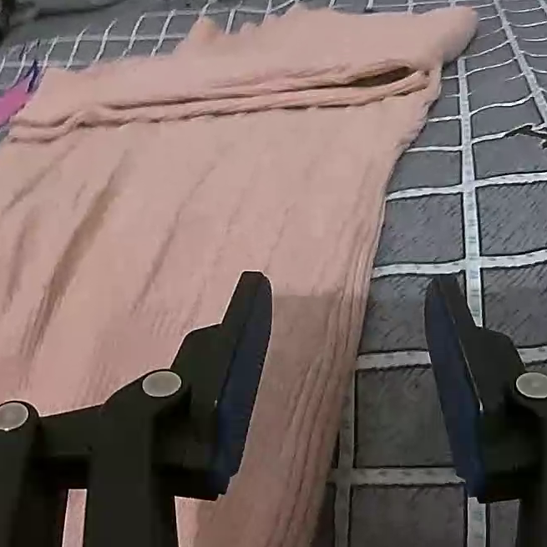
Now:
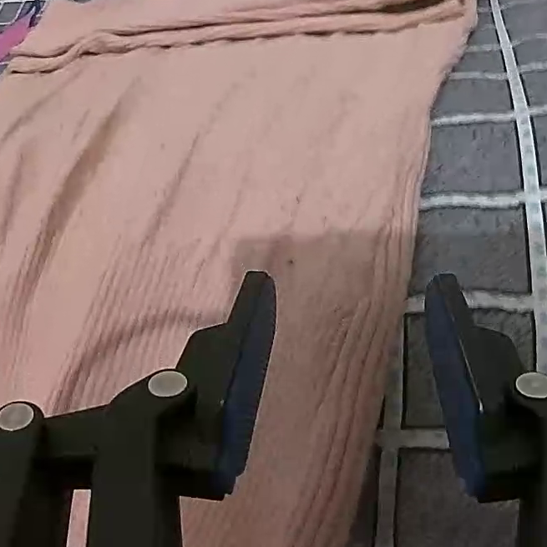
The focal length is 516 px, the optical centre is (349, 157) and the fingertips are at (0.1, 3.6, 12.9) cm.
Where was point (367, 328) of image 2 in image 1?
[323, 379]
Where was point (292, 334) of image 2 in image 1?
[271, 364]
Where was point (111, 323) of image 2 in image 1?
[107, 375]
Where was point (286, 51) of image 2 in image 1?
[264, 126]
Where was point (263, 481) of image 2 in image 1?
[236, 500]
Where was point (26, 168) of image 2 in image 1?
[29, 236]
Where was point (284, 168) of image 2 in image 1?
[256, 238]
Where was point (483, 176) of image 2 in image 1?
[430, 245]
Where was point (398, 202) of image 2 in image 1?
[353, 271]
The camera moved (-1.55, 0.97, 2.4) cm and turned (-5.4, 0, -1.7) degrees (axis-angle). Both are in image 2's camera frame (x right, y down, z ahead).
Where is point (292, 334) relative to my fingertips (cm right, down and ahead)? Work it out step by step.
Match in image 1: (271, 364)
Lens distortion: too large to triangulate
Estimated depth: about 13.8 cm
Right of the camera: about -1.6 cm
Down from the camera: about 4.9 cm
Offset = (right, down, depth) - fingertips = (-1.6, 4.9, 13.8) - (0.1, 3.6, 12.9) = (-1.7, 1.3, 0.9) cm
If I closed now, would that point be between the fingertips? maybe
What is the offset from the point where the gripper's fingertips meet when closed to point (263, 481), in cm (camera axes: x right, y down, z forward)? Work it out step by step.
Match in image 1: (236, 500)
Lens distortion: too large to triangulate
Estimated depth: about 11.0 cm
Right of the camera: about -2.2 cm
Down from the camera: about 8.2 cm
Offset = (right, down, depth) - fingertips = (-2.2, 8.2, 11.0) - (0.1, 3.6, 12.9) = (-2.3, 4.6, -1.9) cm
If I closed now, would that point be between the fingertips? no
